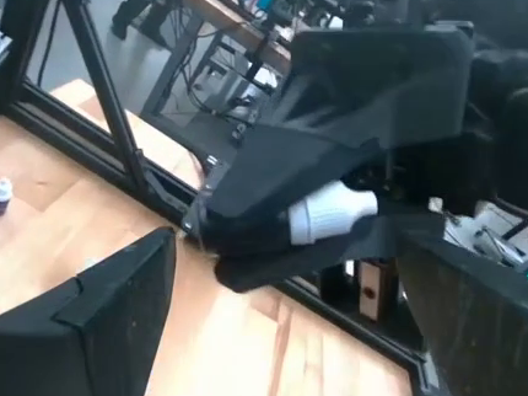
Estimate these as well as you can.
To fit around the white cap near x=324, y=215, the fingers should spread 1.4 cm.
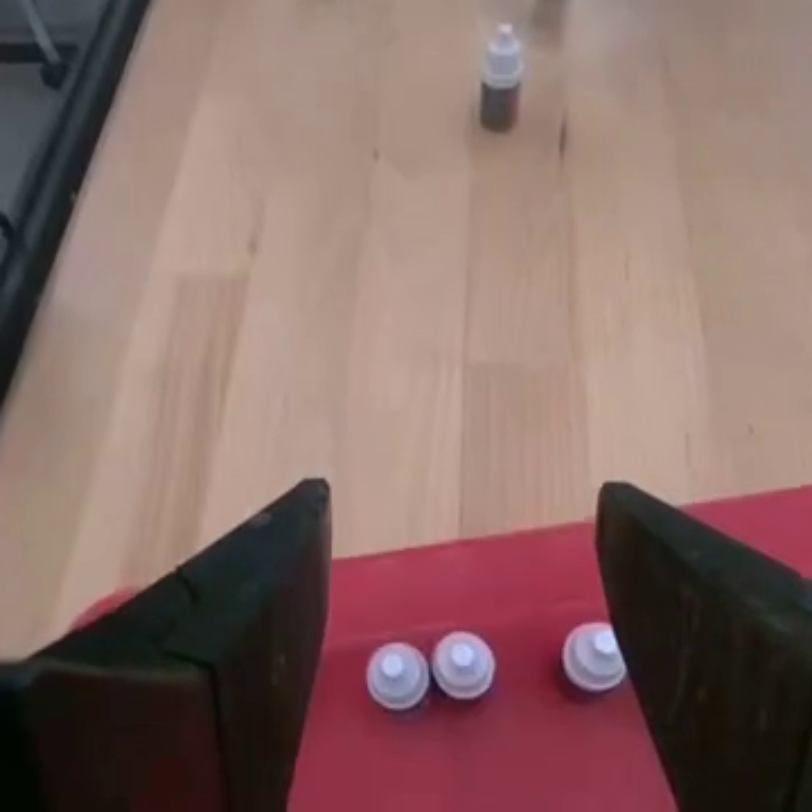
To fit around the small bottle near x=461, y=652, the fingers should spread 1.6 cm.
